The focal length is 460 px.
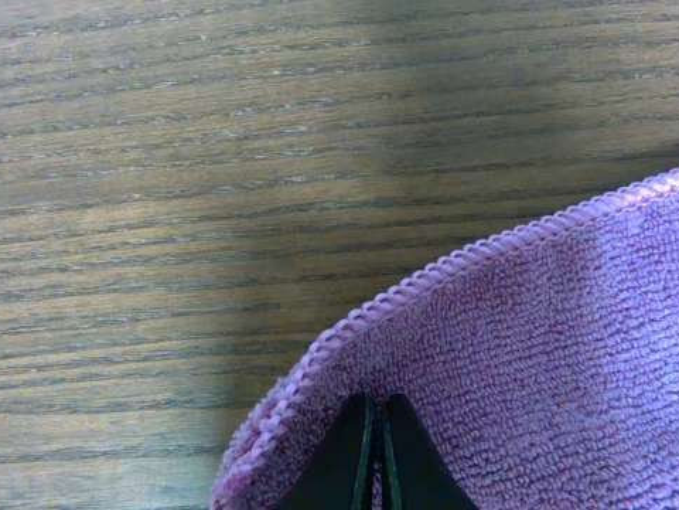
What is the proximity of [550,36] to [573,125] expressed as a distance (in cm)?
2.2

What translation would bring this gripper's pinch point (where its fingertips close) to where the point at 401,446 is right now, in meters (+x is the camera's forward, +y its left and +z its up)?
(-0.026, -0.003, 0.005)

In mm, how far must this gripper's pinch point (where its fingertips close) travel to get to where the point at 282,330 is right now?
27

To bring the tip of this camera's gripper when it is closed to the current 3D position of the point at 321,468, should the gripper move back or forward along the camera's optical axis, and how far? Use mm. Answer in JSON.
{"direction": "back", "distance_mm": 31}

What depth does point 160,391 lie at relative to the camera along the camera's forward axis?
4.14 inches

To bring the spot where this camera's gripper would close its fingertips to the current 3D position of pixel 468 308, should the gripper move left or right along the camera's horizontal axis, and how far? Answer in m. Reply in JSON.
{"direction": "right", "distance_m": 0.023}

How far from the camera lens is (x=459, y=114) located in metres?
0.102

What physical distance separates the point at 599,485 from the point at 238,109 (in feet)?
0.387

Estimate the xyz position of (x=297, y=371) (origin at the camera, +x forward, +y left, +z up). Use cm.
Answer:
(10.2, 0.9, -2.6)

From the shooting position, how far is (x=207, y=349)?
0.105m

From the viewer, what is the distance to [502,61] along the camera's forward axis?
102 mm

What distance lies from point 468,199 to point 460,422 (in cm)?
5.0

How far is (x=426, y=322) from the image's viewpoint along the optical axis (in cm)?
10.3

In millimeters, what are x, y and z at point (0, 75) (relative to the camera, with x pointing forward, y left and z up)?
(117, 82, 44)

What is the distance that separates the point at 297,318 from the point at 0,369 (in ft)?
0.229

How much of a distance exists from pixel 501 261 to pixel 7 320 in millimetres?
114

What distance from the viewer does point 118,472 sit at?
105mm

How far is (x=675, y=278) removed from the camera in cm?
9.7

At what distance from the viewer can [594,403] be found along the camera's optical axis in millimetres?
99

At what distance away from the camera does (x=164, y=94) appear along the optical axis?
0.112m

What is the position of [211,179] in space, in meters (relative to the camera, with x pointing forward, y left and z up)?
(0.108, 0.029, 0.017)

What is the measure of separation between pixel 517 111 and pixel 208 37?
0.244ft
